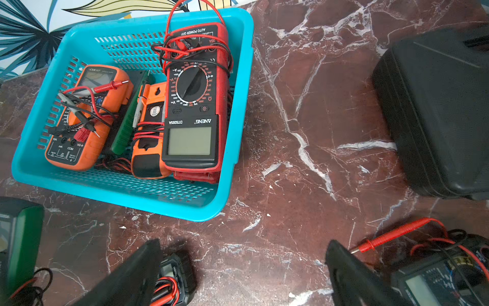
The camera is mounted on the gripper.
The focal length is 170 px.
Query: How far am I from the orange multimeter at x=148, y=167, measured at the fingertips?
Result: 23.8 centimetres.
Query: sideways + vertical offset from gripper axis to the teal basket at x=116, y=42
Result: Left 23.1 centimetres, then up 11.3 centimetres.
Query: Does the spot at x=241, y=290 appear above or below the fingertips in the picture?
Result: Below.
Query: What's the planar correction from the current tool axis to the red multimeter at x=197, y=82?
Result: Left 5.8 centimetres, then up 6.2 centimetres.
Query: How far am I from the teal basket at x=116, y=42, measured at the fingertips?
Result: 39.5 centimetres.
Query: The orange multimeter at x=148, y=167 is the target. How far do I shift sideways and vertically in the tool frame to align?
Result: Left 15.1 centimetres, then down 5.9 centimetres.
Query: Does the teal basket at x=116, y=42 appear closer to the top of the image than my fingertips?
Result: Yes.
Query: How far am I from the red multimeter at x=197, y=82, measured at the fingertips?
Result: 19.7 centimetres.
